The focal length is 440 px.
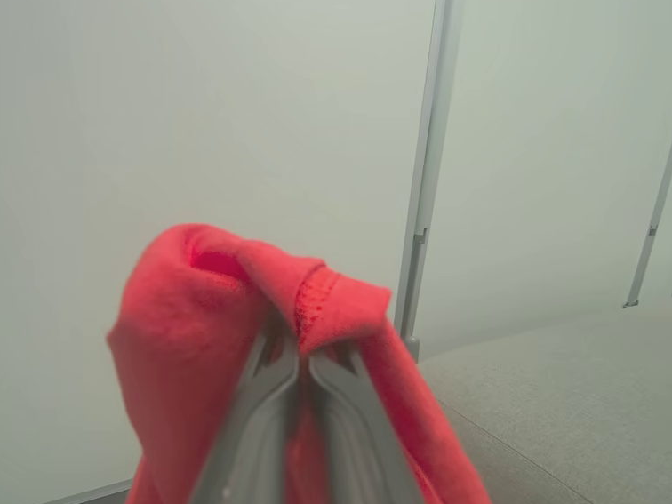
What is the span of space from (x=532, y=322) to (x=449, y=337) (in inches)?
13.63

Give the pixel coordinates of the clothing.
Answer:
(168,356)

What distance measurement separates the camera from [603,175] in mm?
1298

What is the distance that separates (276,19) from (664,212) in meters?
1.49

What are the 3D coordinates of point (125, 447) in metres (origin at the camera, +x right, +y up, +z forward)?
(-0.367, -0.343, 0.713)

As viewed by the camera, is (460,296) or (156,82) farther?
(460,296)

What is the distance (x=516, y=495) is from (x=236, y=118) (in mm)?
650

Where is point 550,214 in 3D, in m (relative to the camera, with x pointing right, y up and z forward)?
(0.589, 0.101, 1.222)

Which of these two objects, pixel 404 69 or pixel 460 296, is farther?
pixel 460 296

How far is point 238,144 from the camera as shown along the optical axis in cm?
71.0

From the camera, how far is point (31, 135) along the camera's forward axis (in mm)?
545

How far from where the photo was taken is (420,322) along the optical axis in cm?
106.9

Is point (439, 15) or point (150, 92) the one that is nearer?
point (150, 92)

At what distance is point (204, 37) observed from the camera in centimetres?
64.0

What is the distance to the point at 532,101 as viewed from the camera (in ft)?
3.45

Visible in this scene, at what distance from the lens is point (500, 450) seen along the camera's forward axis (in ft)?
1.73

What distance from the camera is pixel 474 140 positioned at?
991 millimetres

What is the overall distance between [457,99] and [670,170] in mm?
1006
